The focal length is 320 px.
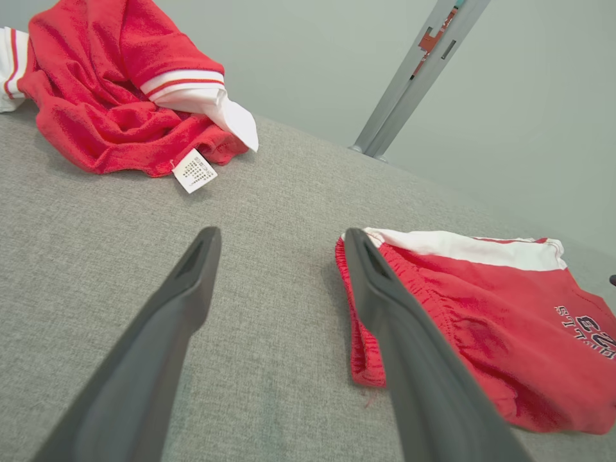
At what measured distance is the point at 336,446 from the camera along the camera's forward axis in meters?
0.168

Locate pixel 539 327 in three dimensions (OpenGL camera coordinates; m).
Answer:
(0.148, -0.062, -0.214)

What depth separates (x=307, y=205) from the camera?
0.282 m

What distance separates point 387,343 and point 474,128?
2.434 ft

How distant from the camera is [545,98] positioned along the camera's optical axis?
25.43 inches

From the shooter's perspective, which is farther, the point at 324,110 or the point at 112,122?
the point at 324,110

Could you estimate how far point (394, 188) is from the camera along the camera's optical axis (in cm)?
37.6

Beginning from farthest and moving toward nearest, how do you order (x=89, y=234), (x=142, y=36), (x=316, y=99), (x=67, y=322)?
(x=316, y=99)
(x=142, y=36)
(x=89, y=234)
(x=67, y=322)

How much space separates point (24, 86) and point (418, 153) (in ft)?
2.348

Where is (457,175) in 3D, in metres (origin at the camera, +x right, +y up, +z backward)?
(0.353, 0.133, -0.776)

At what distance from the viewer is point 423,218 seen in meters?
0.347

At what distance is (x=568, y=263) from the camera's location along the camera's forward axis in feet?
1.407

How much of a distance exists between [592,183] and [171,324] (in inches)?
39.46

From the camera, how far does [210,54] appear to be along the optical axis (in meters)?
0.596

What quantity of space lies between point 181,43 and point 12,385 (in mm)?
251

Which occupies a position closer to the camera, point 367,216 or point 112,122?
point 112,122

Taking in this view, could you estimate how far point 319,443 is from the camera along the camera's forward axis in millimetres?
165

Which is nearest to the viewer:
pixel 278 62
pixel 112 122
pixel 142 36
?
pixel 112 122

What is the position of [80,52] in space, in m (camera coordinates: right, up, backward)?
(-0.175, 0.139, -0.215)

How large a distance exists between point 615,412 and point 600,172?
2.484 ft

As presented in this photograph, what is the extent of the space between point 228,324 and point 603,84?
0.826 m

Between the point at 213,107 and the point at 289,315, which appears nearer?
the point at 289,315

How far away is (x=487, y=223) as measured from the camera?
41.0 cm
